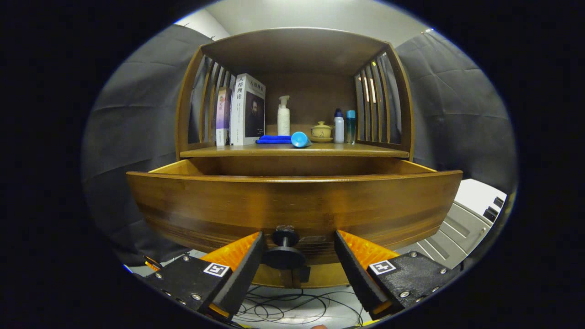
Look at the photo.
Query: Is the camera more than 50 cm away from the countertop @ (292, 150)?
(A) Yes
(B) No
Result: (B)
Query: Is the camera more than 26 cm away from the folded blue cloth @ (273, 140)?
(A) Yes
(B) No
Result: (A)
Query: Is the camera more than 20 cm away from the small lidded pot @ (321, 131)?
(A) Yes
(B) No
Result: (A)
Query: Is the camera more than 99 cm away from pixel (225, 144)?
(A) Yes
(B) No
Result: (B)
